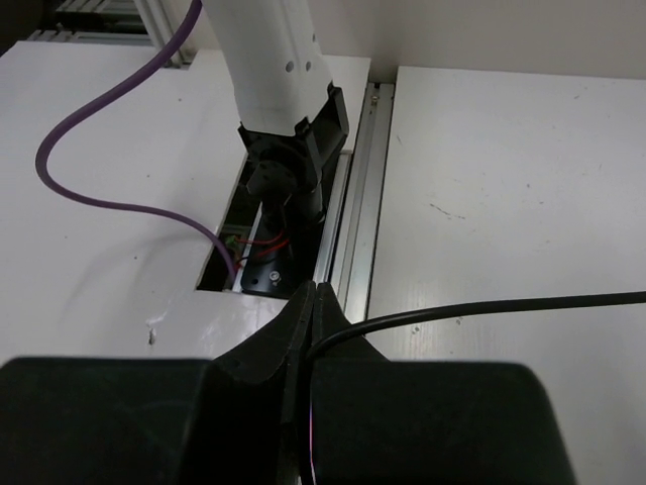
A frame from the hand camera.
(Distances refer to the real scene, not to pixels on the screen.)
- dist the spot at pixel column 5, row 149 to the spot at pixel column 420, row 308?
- Taking depth into account, the spot at pixel column 5, row 149 and the spot at pixel column 420, row 308 are 0.570 m apart.
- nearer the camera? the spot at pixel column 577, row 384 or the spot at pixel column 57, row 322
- Of the spot at pixel column 577, row 384 and the spot at pixel column 57, row 322, the one in front from the camera's view is the spot at pixel column 577, row 384.
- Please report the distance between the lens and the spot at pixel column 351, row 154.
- The camera sees the spot at pixel column 351, row 154 at a depth of 0.487 m.
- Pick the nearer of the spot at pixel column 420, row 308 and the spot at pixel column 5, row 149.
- Of the two, the spot at pixel column 420, row 308 and the spot at pixel column 5, row 149, the one nearest the camera is the spot at pixel column 420, row 308.
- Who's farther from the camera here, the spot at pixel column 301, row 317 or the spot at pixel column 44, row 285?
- Between the spot at pixel column 301, row 317 and the spot at pixel column 44, row 285, the one lying at greater depth is the spot at pixel column 44, row 285.
